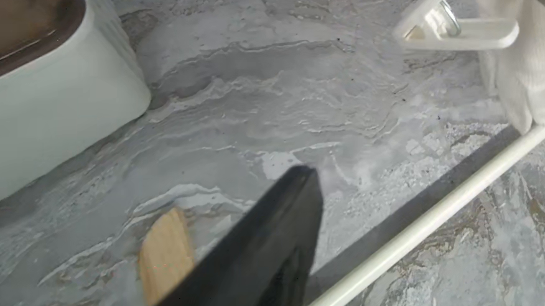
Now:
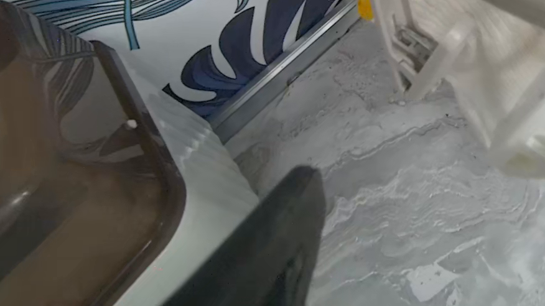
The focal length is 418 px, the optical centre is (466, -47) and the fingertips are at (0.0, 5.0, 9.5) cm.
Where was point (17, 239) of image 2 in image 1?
out of view
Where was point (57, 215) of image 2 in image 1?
out of view
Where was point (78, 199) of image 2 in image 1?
out of view
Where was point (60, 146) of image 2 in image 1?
out of view
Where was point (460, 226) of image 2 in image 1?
[321, 129]
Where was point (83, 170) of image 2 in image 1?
out of view
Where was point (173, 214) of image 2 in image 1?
[68, 26]
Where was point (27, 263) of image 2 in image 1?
out of view
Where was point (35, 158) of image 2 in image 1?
out of view
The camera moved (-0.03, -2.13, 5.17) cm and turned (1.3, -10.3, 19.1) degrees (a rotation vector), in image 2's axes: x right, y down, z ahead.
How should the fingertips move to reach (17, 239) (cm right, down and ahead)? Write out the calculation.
Match in image 1: out of view, so can't triangulate
Depth by eye ≈ 17.8 cm
Right of the camera ≈ -19.1 cm
Down from the camera ≈ 11.5 cm
From the fingertips = (right, down, depth) - fingertips = (-19.1, 11.5, 17.8) - (0.0, 5.0, 9.5) = (-19.1, 6.5, 8.3) cm
Between the fingers? no
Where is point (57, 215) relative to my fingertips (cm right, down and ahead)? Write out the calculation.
Match in image 1: out of view, so can't triangulate
Depth by eye ≈ 18.6 cm
Right of the camera ≈ -18.2 cm
Down from the camera ≈ 11.0 cm
From the fingertips = (right, down, depth) - fingertips = (-18.2, 11.0, 18.6) - (0.0, 5.0, 9.5) = (-18.2, 6.0, 9.1) cm
Between the fingers? no
